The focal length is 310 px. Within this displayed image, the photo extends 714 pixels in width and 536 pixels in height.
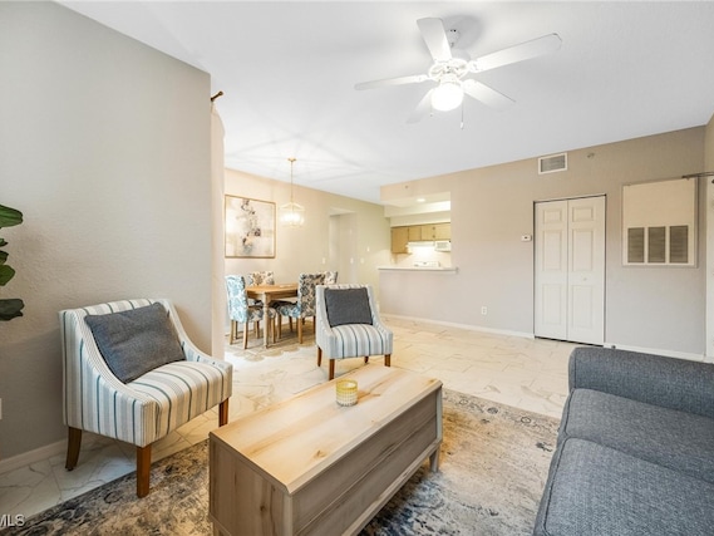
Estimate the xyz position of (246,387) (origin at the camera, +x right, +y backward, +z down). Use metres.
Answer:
(-0.97, -2.66, 1.04)

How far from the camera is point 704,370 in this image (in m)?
1.41

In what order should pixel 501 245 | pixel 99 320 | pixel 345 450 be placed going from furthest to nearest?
pixel 501 245 > pixel 99 320 > pixel 345 450

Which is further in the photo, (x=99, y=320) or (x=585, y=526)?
(x=99, y=320)

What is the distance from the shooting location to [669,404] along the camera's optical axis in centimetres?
142

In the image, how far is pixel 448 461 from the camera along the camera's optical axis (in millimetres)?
1752

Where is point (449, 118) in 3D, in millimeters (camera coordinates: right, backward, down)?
(942, -3275, -1542)

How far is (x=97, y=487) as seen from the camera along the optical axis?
1.45 meters

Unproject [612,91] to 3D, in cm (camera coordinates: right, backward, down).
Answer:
(218, -280, -152)

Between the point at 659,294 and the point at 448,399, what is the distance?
3085 millimetres

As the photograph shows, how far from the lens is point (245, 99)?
2797mm

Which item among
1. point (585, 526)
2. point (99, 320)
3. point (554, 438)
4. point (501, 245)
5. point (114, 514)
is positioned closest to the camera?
point (585, 526)

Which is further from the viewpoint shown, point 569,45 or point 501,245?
point 501,245

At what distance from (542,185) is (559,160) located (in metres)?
0.35

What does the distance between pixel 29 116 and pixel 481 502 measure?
3.06 m

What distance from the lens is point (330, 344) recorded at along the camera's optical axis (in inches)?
107

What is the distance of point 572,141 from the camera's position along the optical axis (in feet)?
12.9

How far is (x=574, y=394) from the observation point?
5.02 feet

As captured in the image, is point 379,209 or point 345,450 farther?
point 379,209

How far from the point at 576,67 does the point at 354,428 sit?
299 cm

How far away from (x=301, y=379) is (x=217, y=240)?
4.77 feet

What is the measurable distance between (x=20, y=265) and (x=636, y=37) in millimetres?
3981

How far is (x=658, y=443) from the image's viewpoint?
1.14 meters
